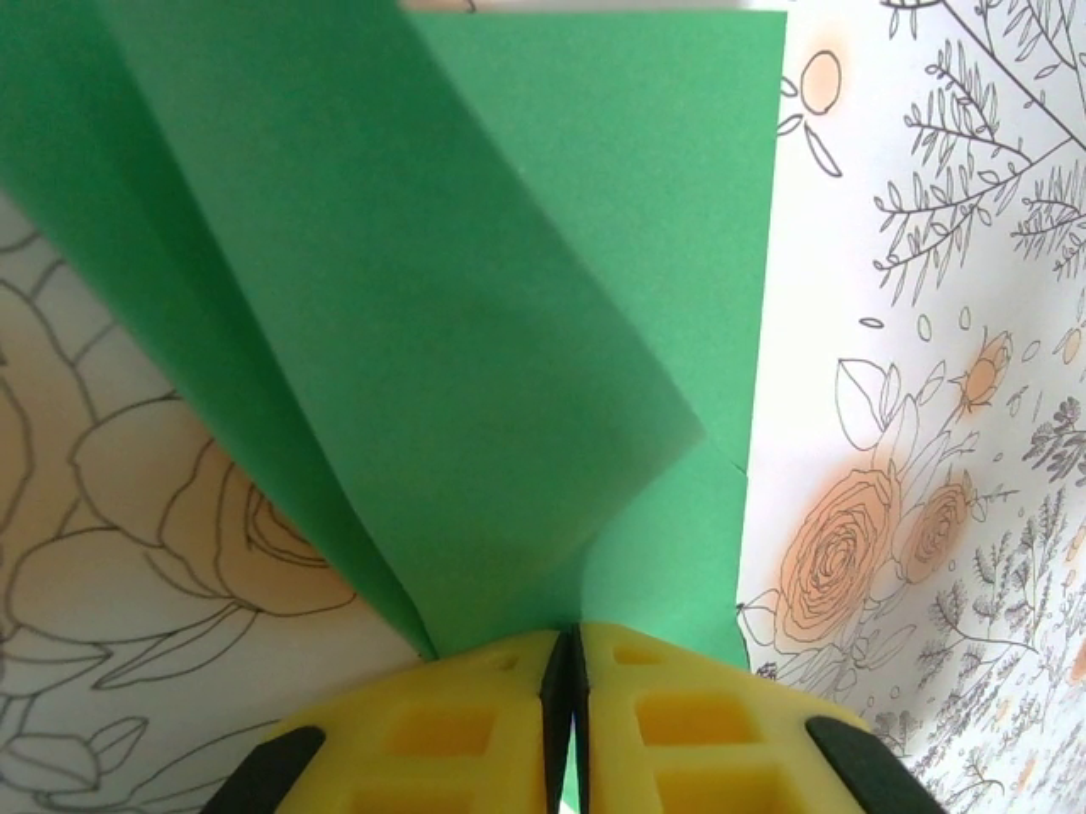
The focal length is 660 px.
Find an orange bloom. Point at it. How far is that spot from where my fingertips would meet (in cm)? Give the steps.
Where the fingertips would meet: pixel (561, 649), depth ~ 9.4 cm
Orange bloom: pixel (934, 538), depth ~ 15.7 cm
Forward = object depth - fingertip depth = 15.7 - 9.4 = 6.3 cm
Right of the fingertips ~ 9.1 cm
Down from the fingertips ~ -0.3 cm
Straight-line distance = sqrt(forward**2 + right**2 + down**2) = sqrt(6.3**2 + 9.1**2 + (-0.3)**2) = 11.1 cm
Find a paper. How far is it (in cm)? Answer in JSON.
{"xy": [910, 585], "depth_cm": 15.8}
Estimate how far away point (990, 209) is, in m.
0.125
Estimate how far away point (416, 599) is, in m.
0.077
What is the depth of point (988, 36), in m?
0.108
